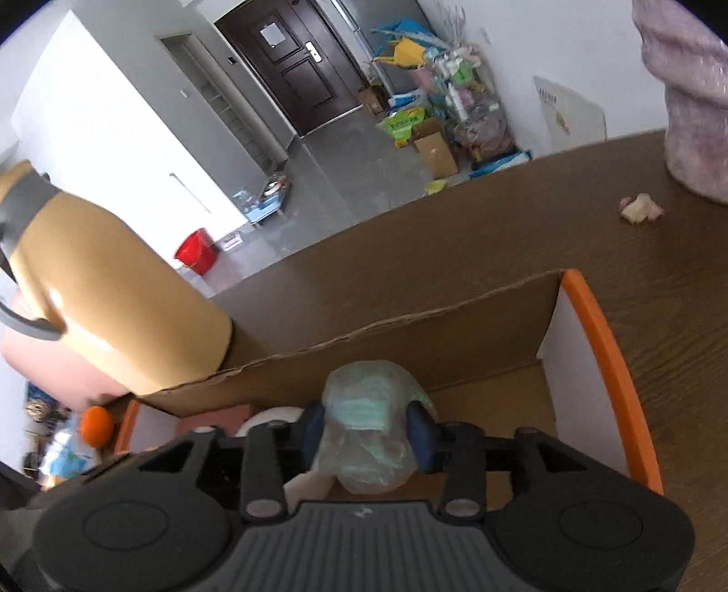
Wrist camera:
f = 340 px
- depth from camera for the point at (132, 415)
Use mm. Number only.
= 232
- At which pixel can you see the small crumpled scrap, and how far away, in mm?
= (642, 209), 177 millimetres
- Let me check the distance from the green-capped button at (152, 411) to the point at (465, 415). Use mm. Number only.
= not visible
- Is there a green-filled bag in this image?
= yep
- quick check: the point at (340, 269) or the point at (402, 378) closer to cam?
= point at (402, 378)
